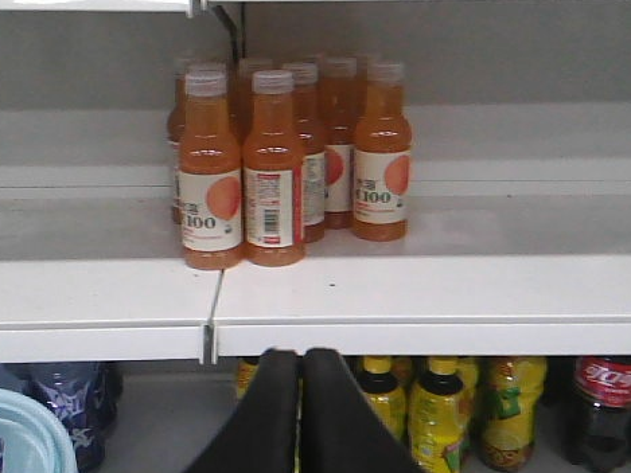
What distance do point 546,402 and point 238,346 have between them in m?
0.528

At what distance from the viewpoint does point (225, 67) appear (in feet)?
2.174

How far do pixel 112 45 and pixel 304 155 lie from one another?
0.329 m

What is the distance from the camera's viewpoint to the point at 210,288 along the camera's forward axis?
65.3 cm

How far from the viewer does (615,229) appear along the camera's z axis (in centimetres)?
79.7

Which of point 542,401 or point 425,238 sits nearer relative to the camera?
point 425,238

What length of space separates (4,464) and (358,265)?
1.362 ft

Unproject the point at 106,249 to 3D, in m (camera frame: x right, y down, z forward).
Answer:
(-0.233, 0.014, 0.739)

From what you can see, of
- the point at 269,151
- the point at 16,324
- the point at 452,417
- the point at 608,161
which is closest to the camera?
the point at 16,324

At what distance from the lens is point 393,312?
609 mm

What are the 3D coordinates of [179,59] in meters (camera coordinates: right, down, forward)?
(-0.165, -0.214, 0.801)

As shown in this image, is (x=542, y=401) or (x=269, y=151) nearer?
(x=269, y=151)

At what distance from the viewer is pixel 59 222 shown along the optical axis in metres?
0.811

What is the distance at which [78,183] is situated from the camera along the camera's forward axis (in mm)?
889

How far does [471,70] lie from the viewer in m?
0.863

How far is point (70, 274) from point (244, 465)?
64.7cm

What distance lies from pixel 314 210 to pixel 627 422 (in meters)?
0.455

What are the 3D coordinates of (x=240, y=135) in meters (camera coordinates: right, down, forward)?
(-0.078, -0.105, 0.682)

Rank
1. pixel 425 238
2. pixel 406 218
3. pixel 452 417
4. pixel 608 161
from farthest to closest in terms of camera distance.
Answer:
pixel 608 161 > pixel 406 218 > pixel 425 238 > pixel 452 417

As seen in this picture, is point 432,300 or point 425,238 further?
point 425,238

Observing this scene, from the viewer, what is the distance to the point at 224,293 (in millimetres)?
644

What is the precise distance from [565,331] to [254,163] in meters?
0.329

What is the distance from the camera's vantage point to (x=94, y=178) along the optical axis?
34.97 inches
